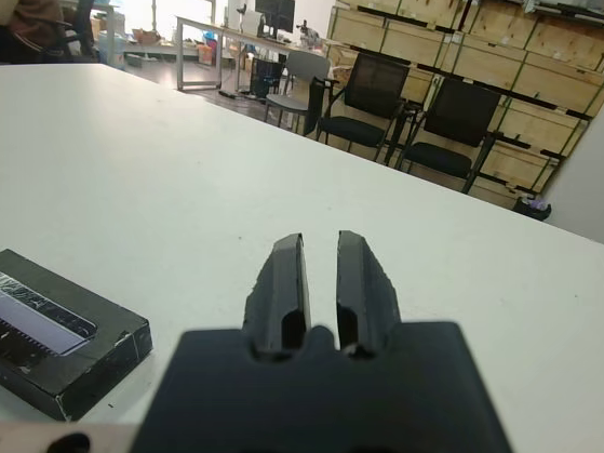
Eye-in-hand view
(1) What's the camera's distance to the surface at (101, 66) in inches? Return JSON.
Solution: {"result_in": 32.5}
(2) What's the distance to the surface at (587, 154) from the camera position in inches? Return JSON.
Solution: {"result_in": 89.1}
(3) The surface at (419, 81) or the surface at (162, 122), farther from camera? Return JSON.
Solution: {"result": "surface at (419, 81)"}
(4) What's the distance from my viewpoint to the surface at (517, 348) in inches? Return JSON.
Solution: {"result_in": 10.0}
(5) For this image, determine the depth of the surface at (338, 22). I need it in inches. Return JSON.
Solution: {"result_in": 124.3}
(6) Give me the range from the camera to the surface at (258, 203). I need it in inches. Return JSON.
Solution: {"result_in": 15.3}
